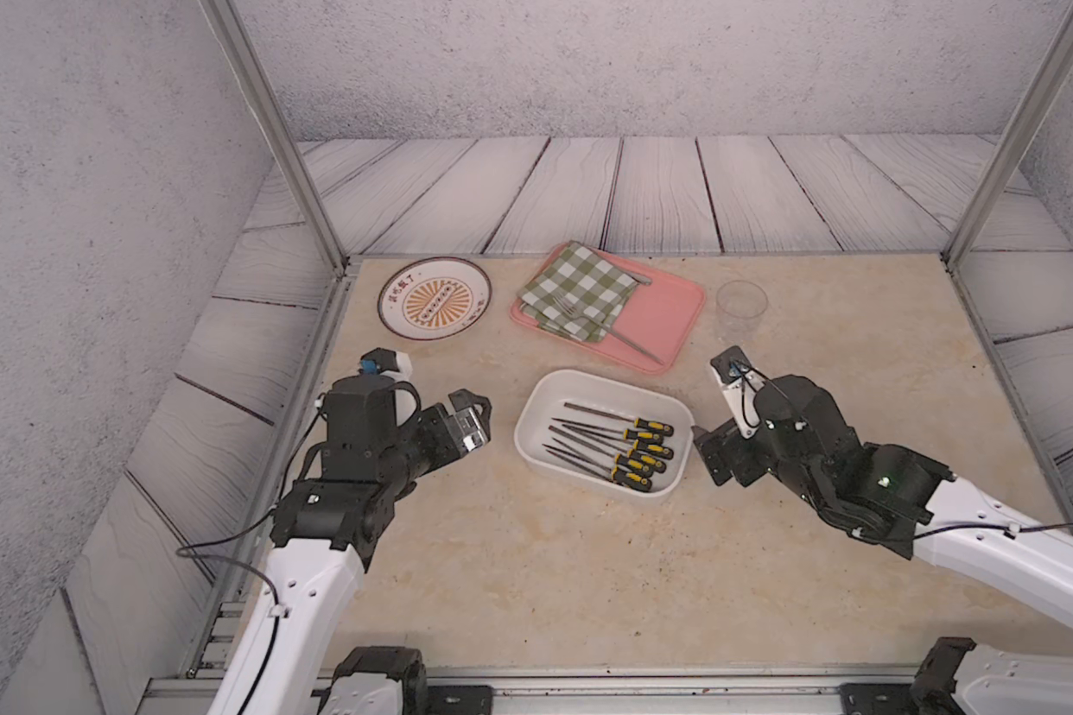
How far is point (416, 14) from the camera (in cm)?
92.5
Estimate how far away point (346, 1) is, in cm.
91.2
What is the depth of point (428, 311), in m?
1.152
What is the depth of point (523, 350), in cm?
109.6
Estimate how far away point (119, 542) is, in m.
0.720
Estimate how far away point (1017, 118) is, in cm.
103.8
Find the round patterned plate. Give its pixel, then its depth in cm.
(425, 298), 117.4 cm
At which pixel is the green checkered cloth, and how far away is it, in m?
(579, 293), 1.157 m
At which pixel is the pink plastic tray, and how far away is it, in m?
(655, 323), 1.136 m
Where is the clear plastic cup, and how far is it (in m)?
(738, 303), 1.118 m
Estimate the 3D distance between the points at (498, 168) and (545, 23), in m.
0.272
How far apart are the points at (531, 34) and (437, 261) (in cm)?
45.7
